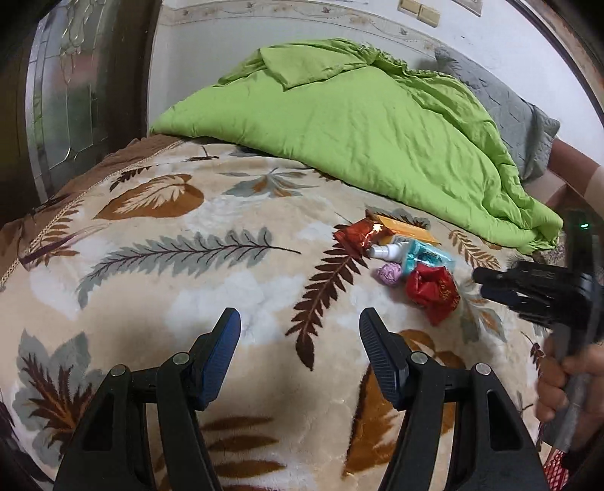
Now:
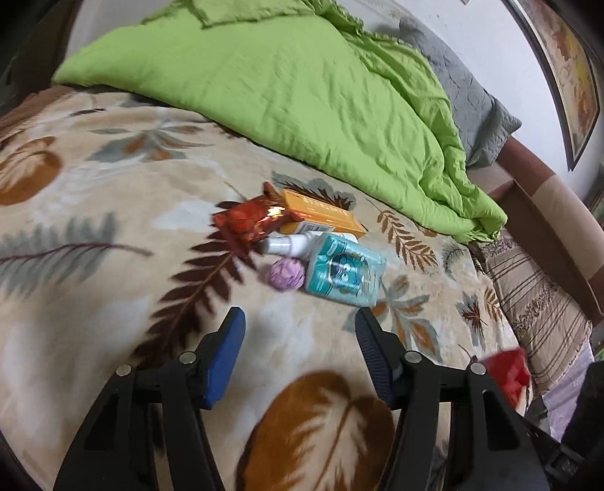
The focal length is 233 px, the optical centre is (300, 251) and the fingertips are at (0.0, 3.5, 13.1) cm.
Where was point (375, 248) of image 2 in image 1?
[447, 254]
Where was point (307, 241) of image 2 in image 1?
[399, 248]
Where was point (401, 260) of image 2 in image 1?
[469, 266]
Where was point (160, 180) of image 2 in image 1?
[294, 209]
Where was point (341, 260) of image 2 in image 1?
[423, 258]
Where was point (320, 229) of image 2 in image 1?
[407, 240]
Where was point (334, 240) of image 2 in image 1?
[418, 243]
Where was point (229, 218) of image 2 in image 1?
[346, 233]
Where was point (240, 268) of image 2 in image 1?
[357, 265]
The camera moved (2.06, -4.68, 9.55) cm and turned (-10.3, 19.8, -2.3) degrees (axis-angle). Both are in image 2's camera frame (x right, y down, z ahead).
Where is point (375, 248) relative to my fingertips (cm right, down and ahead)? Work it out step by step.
In image 1: (447, 254)
Lens distortion: too large to triangulate
Estimated depth ≈ 31.0 cm
Right of the camera ≈ 10.2 cm
Down from the camera ≈ -0.5 cm
From the fingertips = (right, down, depth) - fingertips = (10.2, -0.5, 31.0) - (0.0, 3.5, 13.1) = (10.2, -4.0, 17.9) cm
Between the fingers? no
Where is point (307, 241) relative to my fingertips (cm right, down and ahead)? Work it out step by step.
In image 1: (399, 248)
Lens distortion: small
With the camera's turn undone = (399, 248) rotated by (10.3, -19.8, 2.3) degrees = (315, 209)
Shift in y = 209 - 241 = -32 px
Pixels from centre = 209 - 251 = -42 px
Depth = (focal length · move down - pixels from centre · move ahead) / shift = (233 · (-4.68) - (-42) · 9.55) / (-32) = (-1090.44 - (-401.1)) / (-32) = -689.34 / (-32) = 21.5 cm
Right of the camera = (x - centre x) · depth / focal length = (307 - 300) · 21.5 / 233 = 0.6 cm
Down from the camera = (y - centre y) · depth / focal length = (241 - 251) · 21.5 / 233 = -0.9 cm
From the fingertips = (right, down, depth) - fingertips = (0.6, -0.9, 21.5) - (0.0, 3.5, 13.1) = (0.6, -4.4, 8.4) cm
Between the fingers? no
